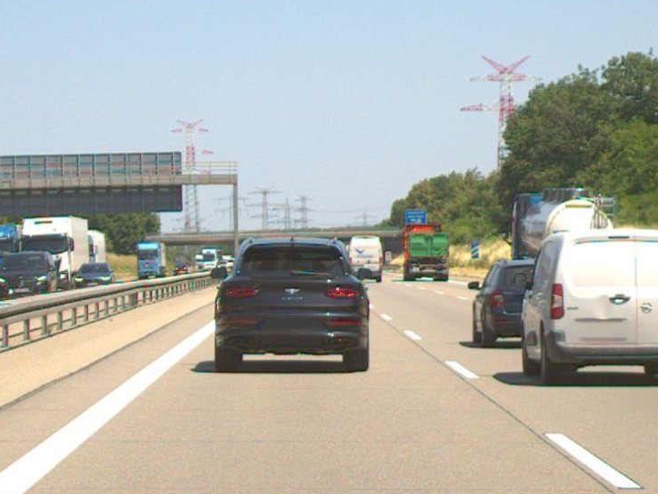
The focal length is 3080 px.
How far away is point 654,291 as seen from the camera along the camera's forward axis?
112 feet

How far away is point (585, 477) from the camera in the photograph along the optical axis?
2096cm

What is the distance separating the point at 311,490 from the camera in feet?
65.2

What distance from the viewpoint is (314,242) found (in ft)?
123

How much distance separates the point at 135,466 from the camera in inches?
858

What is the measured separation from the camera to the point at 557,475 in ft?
70.4

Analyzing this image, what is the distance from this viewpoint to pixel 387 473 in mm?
21269

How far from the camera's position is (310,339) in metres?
36.9
